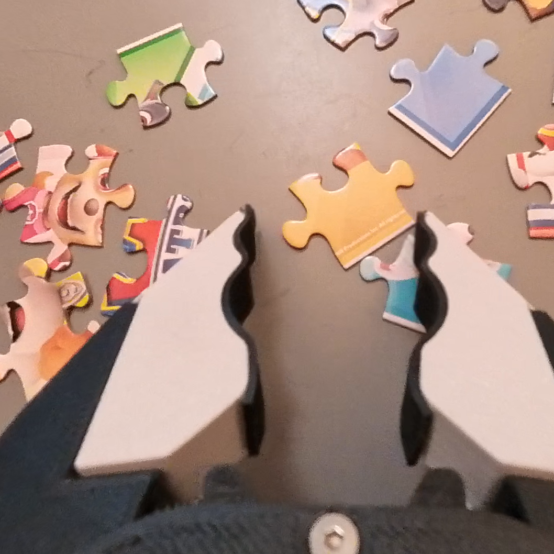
Q1. Quick one: depth of point 12,181? In mm, please. Just the number.
A1. 185

Q2. How far away from the viewer does point 290,243 sit? In mm, please. Just the number.
A2. 157

Q3. Camera distance of point 246,386? In mm, please. Just the number.
A3. 76

Q4. If I drew a straight line from point 125,176 to point 227,430, how long would it be? In mm, please. Just the number.
A4. 132

Q5. What's the distance from my viewpoint to point 425,98? In mm, please. Just the number.
A5. 155

Q6. Does the camera see point 227,430 from a shorter distance than point 52,121?
A6. yes

Q7. Camera distance of point 125,176? In mm, please. Just the number.
A7. 176

